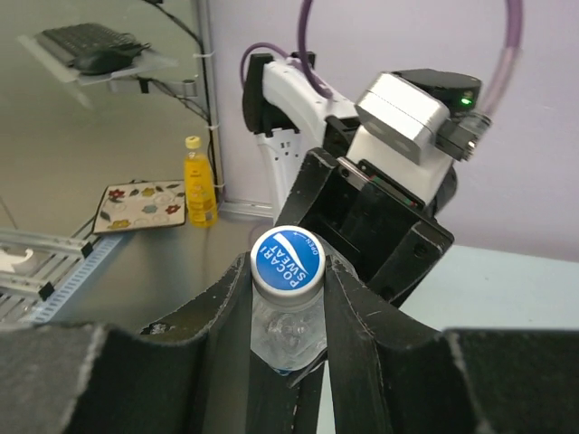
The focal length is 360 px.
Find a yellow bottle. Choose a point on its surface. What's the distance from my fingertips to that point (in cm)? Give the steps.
Where the fingertips would meet: at (290, 259), depth ≈ 14.9 cm
Yellow bottle: at (200, 192), depth ≈ 81.5 cm
Forward = object depth - fingertip depth = 81.5 - 14.9 = 66.6 cm
Right of the fingertips ≈ -21.3 cm
Down from the fingertips ≈ -8.0 cm
Total distance = √(forward² + right² + down²) = √(66.6² + (-21.3)² + (-8.0)²) = 70.4 cm
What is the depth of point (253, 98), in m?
0.505
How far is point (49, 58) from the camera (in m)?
0.664
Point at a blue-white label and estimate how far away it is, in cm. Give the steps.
Pixel: (288, 255)
Edge pixels: (259, 246), (315, 274)
Apparent size = √((315 - 259)² + (274 - 246)²) = 63 px
Physical size ≈ 2.4 cm
Distance from the camera = focal length · physical size / apparent size = 360 · 2.4 / 63 = 13.7 cm
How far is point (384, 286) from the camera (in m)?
0.210
